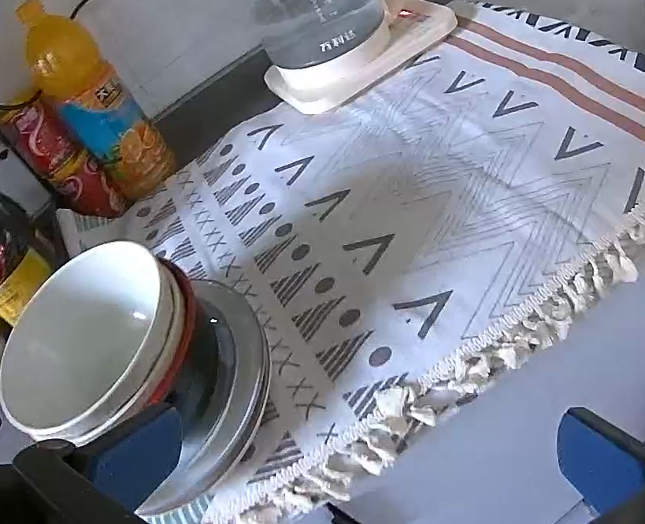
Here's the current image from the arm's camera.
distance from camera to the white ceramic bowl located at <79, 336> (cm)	43.0
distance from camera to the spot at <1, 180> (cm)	65.5
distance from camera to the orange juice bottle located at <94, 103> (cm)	61.5
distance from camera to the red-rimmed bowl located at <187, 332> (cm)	36.6
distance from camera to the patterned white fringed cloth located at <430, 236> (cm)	47.1
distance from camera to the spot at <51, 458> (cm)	8.3
